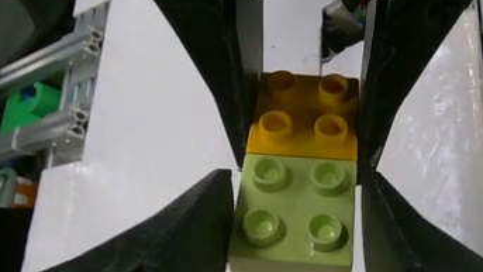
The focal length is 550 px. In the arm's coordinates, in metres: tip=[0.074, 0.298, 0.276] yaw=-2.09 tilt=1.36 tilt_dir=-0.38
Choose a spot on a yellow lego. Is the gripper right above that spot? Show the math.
Yellow lego: pixel (306, 114)
Going straight down, the gripper lands at: (294, 182)
Offset right in the picture: about 0.000 m
Offset up in the picture: about 0.023 m
Picture right, in the arm's axes = (cos(yaw), sin(yaw)) = (cos(-2.09), sin(-2.09)) = (-0.496, -0.868)
Picture up, in the arm's axes = (-sin(yaw), cos(yaw)) = (0.868, -0.496)
Move = offset right * picture right + offset up * picture up = 0.000 * (-0.496, -0.868) + 0.023 * (0.868, -0.496) = (0.020, -0.011) m
Goal = tip + move = (0.074, 0.298) + (0.020, -0.011) = (0.094, 0.287) m
Length of the move = sqrt(0.020^2 + (-0.011)^2) = 0.023 m
Lined up (within 0.02 m)? 0.023 >= 0.02, so no
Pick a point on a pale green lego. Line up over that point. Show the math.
Pale green lego: pixel (293, 234)
Going straight down, the gripper lands at: (294, 182)
Offset right in the picture: about 0.003 m
Offset up in the picture: about -0.015 m
Picture right, in the arm's axes = (cos(yaw), sin(yaw)) = (cos(-2.09), sin(-2.09)) = (-0.496, -0.868)
Picture up, in the arm's axes = (-sin(yaw), cos(yaw)) = (0.868, -0.496)
Move = offset right * picture right + offset up * picture up = 0.003 * (-0.496, -0.868) + (-0.015) * (0.868, -0.496) = (-0.015, 0.005) m
Goal = tip + move = (0.074, 0.298) + (-0.015, 0.005) = (0.059, 0.303) m
Length of the move = sqrt((-0.015)^2 + 0.005^2) = 0.016 m
Lined up already (within 0.02 m)? 0.016 < 0.02, so yes
